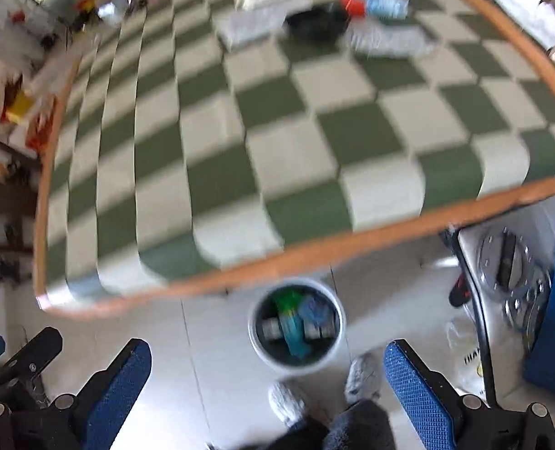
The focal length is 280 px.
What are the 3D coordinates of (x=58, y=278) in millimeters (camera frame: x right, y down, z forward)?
(-342, 72, 335)

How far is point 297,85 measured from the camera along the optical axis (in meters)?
0.314

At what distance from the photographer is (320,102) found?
29.9 cm

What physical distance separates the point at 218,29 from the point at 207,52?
68 mm

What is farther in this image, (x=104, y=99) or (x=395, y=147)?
(x=104, y=99)

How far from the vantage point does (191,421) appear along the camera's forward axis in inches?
36.31

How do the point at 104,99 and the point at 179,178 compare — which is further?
the point at 104,99

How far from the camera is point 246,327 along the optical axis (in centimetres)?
99.1

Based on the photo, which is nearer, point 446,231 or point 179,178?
point 179,178

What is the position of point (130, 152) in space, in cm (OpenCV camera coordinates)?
(-20.8, -11.1, 35.7)

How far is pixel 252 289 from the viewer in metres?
1.025

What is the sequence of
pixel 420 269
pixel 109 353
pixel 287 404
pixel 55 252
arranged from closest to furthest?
pixel 55 252
pixel 287 404
pixel 420 269
pixel 109 353

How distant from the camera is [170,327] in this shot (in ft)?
3.472

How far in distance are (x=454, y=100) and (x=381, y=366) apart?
866 mm

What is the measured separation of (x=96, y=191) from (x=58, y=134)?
28.0 cm

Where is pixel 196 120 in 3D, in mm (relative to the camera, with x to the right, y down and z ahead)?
(-103, -139, 338)

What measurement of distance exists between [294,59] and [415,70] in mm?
157

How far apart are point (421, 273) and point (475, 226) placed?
447 mm

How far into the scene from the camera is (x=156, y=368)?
40.24 inches

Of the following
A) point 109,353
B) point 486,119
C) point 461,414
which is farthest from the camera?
point 109,353

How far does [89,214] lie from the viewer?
0.348 m

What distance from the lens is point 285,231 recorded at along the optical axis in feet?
0.935

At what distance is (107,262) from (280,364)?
0.537 m
